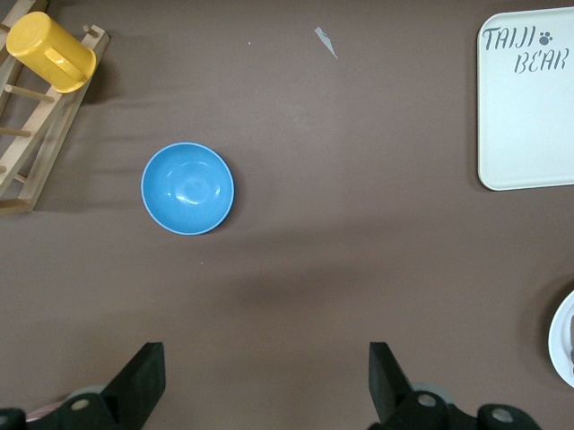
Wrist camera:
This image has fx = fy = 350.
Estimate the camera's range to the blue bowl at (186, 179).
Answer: Its depth is about 21 inches.
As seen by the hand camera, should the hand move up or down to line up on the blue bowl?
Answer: Up, as the camera sees it.
